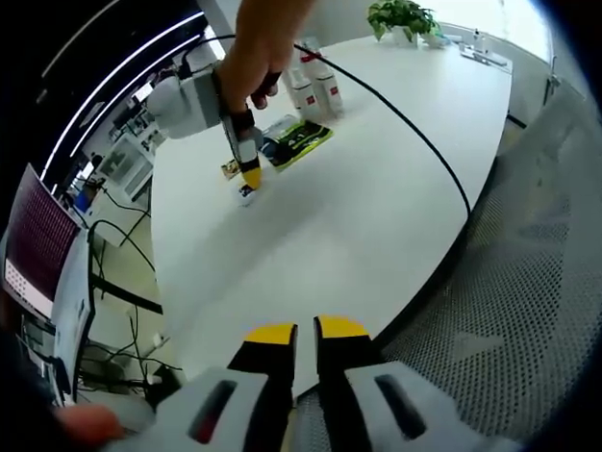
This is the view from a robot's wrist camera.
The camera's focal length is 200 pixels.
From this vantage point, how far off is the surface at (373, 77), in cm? 43.0
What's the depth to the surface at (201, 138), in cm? 55.1
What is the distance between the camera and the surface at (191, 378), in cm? 17.5
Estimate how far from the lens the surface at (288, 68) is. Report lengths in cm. 27.6
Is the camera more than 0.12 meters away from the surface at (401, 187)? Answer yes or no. yes
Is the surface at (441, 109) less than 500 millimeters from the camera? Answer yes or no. yes
